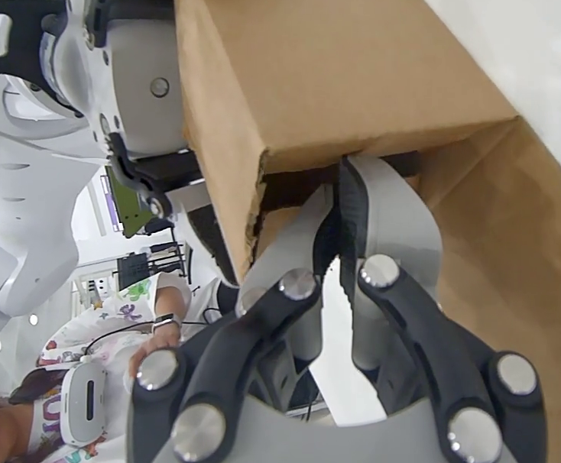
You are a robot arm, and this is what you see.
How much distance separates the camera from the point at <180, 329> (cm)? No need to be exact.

Close to 92 centimetres.

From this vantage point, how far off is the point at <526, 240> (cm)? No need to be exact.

It's about 10 centimetres away.

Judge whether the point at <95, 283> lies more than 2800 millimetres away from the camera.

yes

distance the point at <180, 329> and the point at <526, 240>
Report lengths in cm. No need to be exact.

Estimated: 90 centimetres.

